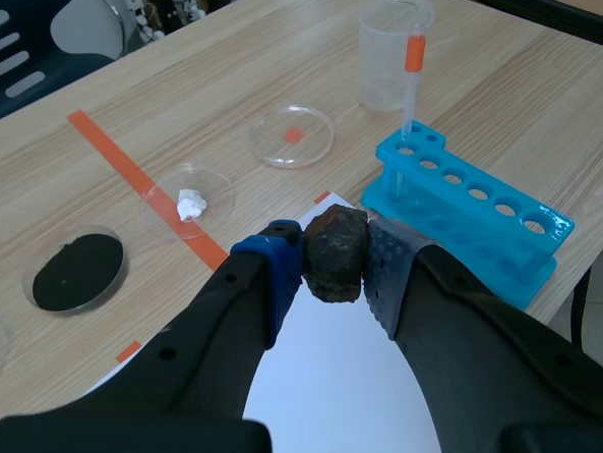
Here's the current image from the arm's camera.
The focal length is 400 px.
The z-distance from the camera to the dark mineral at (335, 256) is 5.4 in.
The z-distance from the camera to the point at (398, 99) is 17.7 in.
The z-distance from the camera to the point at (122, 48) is 47.5 in.
